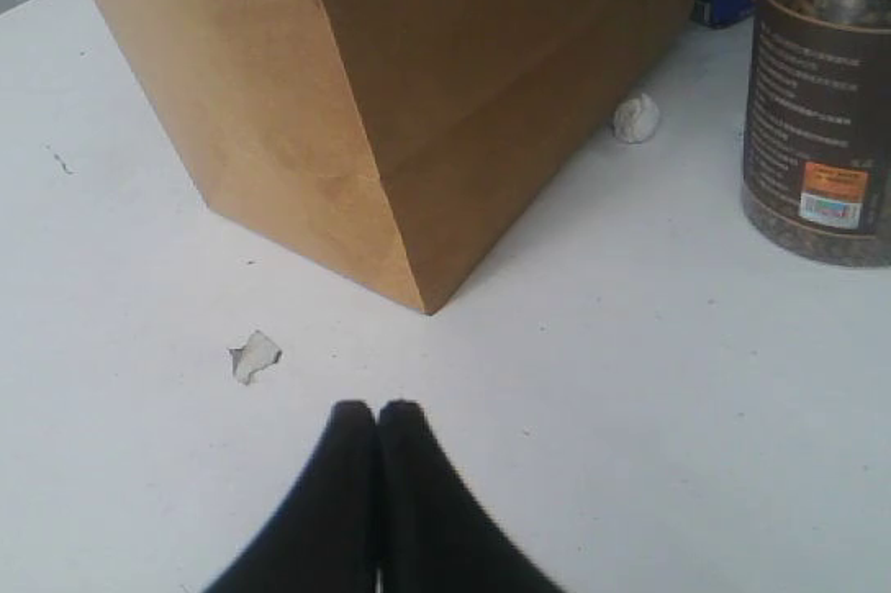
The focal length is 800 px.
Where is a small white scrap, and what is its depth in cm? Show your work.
Pixel: (256, 356)
Edge pixels: (231, 372), (271, 341)
Span in pixels = sqrt((271 - 231)**2 + (372 - 341)**2) = 51 px
Physical span ~ 2.0 cm
Depth = focal length * physical span / span in pixels = 800 * 2.0 / 51 = 31.4 cm
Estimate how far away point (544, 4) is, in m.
0.298
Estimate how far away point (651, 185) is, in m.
0.341
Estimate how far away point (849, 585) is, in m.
0.210
